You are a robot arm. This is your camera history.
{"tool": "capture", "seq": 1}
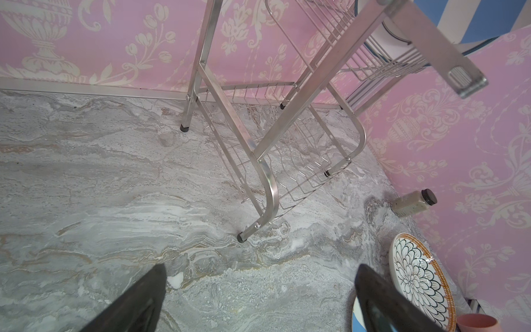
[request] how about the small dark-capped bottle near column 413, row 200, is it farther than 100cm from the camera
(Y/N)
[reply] N
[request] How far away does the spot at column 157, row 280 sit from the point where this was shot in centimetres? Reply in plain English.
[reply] As far as I can tell, the spot at column 157, row 280 is 8.5cm from the camera.
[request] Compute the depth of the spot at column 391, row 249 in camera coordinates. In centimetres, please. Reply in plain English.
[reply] The range from the camera to the spot at column 391, row 249 is 49.5cm.
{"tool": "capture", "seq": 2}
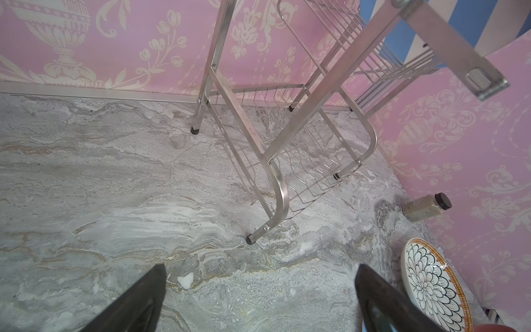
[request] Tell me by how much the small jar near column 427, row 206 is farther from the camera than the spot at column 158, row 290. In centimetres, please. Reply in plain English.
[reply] The depth of the small jar near column 427, row 206 minus the depth of the spot at column 158, row 290 comes out to 47.4cm.
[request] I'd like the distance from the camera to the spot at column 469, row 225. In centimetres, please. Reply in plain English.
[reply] The camera depth at the spot at column 469, row 225 is 61.8cm.
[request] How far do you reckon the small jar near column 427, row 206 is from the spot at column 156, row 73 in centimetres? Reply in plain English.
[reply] The distance separating the small jar near column 427, row 206 and the spot at column 156, row 73 is roughly 74.9cm.
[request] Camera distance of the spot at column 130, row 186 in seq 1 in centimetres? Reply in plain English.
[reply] As far as I can tell, the spot at column 130, row 186 in seq 1 is 29.5cm from the camera.
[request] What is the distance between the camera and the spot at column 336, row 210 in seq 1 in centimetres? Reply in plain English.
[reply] The picture puts the spot at column 336, row 210 in seq 1 at a depth of 50.2cm.
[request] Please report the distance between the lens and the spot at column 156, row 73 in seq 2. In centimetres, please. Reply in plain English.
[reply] From where the picture was taken, the spot at column 156, row 73 in seq 2 is about 38.3cm away.
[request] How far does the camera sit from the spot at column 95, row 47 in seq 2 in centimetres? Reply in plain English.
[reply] The camera depth at the spot at column 95, row 47 in seq 2 is 30.7cm.
